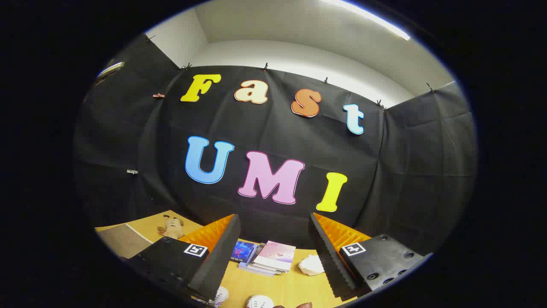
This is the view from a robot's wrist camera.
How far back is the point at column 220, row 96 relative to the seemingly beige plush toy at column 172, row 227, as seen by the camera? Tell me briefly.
It's 384 mm farther away.
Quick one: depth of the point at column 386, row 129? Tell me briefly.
Estimated at 928 mm.
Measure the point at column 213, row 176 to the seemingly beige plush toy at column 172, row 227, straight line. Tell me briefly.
About 465 mm apart.
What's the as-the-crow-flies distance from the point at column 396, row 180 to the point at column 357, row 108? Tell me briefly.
Around 723 mm, point to point.
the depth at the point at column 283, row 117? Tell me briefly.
884 mm from the camera.
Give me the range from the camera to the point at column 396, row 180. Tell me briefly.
Roughly 765 mm.
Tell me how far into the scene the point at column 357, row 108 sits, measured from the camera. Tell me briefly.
The point at column 357, row 108 sits about 943 mm away.
